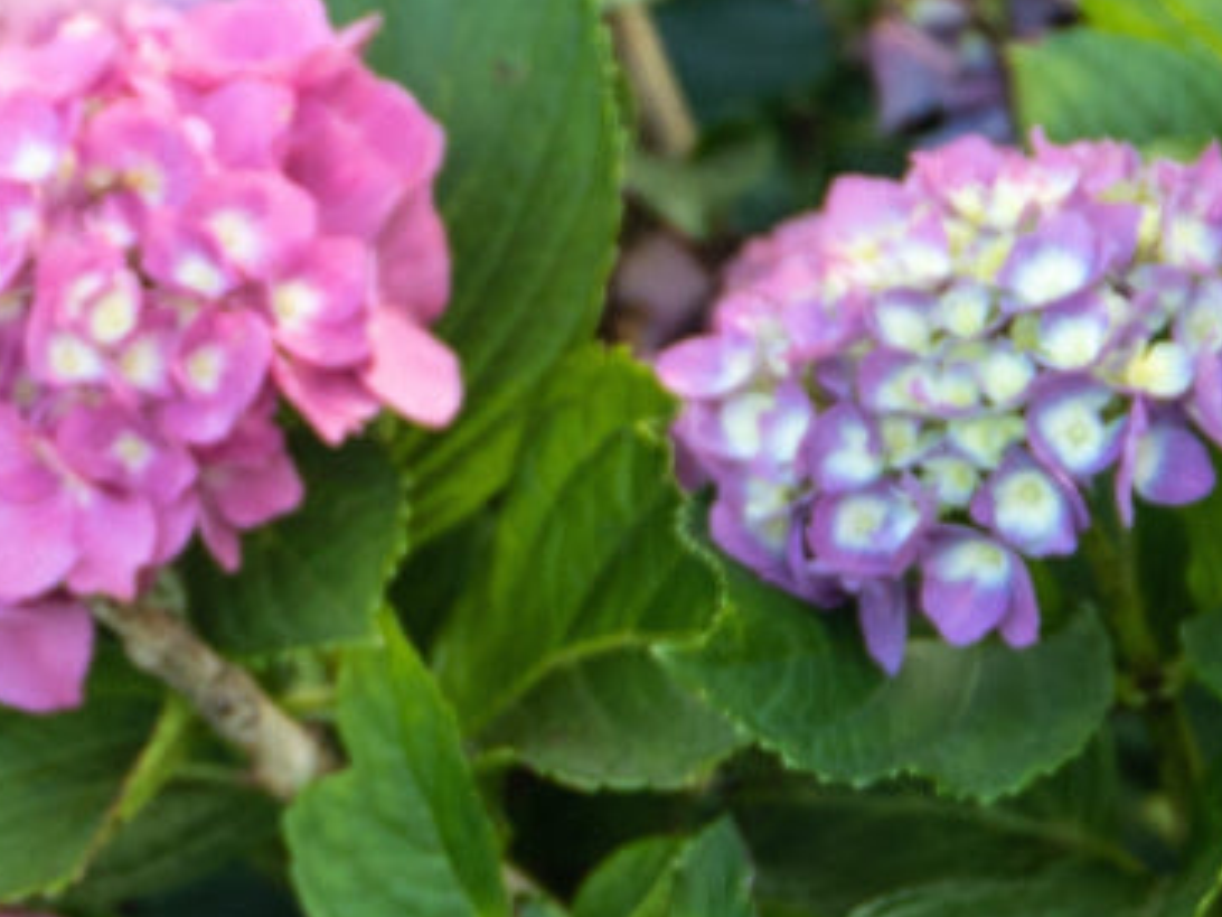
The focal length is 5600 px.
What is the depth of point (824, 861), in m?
1.023
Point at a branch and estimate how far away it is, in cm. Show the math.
Location: (216, 693)
Edges: (102, 599), (317, 780)
Size in the image = √((317 − 102)² + (780 − 599)²) = 281 px
Actual size ≈ 5.0 cm
Distance from the camera = focal length × actual size ÷ size in the image = 5600 × 5.0 ÷ 281 = 99.6 cm
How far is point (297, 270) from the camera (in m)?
0.961
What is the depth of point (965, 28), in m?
1.143
